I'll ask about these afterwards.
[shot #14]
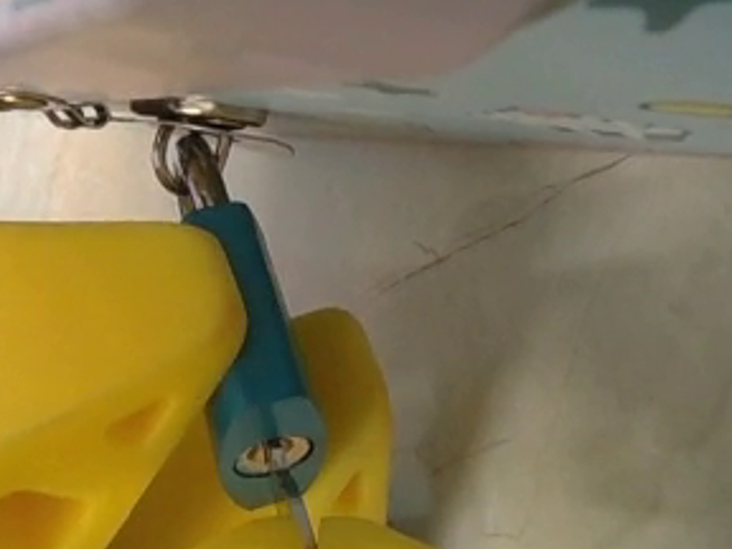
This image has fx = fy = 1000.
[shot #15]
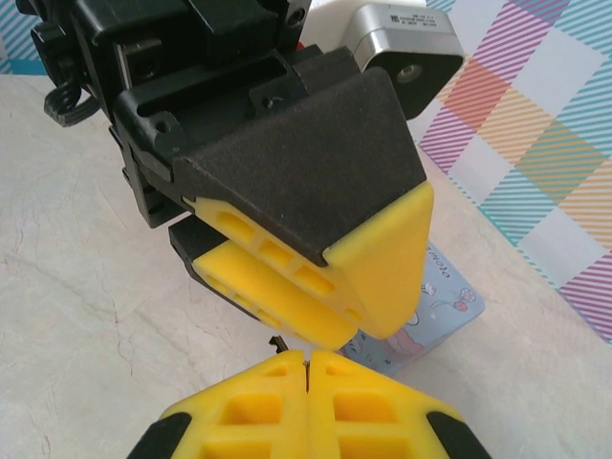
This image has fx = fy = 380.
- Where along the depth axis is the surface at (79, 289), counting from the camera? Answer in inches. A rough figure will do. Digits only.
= 14
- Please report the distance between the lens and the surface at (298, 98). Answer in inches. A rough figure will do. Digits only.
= 4
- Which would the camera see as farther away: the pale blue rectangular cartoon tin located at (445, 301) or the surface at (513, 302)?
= surface at (513, 302)
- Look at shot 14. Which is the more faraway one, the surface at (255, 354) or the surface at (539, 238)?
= surface at (539, 238)
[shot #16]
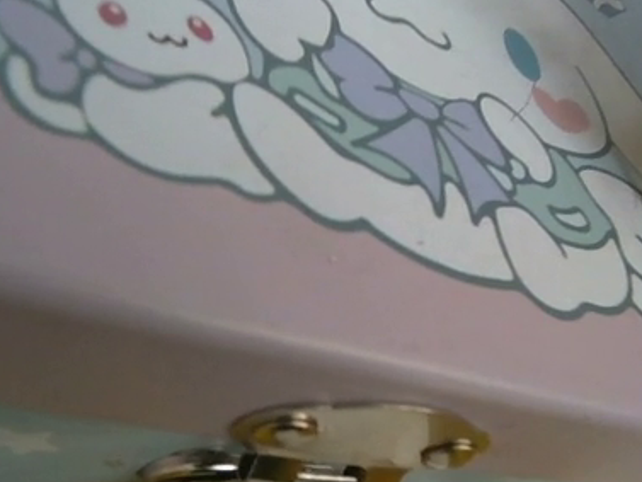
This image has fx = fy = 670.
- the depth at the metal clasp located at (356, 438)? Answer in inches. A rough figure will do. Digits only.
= 2
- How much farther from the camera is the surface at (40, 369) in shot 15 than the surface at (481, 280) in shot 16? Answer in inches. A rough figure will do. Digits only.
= 9
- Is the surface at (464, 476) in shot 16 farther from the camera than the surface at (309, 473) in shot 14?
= no
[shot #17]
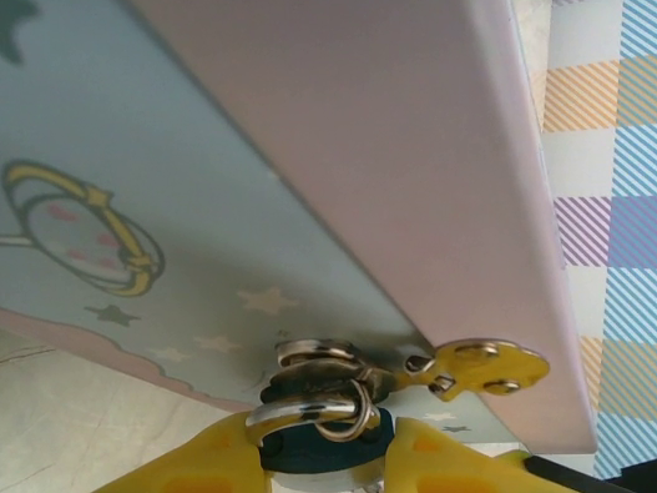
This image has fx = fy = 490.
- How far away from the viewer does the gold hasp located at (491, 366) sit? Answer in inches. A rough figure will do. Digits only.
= 3
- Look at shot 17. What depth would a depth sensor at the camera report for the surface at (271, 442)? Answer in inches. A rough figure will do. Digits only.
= 3
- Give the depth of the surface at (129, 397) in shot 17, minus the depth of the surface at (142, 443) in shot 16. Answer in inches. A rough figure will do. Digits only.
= 2
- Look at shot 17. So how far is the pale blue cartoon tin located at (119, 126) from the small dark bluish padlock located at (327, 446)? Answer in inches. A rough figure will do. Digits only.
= 2
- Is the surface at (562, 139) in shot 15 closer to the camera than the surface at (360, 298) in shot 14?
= no
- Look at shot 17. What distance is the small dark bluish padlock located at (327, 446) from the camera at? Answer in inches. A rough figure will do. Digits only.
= 3
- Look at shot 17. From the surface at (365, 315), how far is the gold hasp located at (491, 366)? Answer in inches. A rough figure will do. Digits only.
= 1
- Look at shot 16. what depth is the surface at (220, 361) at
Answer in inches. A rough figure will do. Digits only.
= 2
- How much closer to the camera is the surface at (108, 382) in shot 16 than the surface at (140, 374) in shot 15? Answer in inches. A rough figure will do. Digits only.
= 10
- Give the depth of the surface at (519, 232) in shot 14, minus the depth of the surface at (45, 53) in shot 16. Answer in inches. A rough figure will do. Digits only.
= 3
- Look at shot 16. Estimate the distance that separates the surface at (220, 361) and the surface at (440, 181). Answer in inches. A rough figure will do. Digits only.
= 1
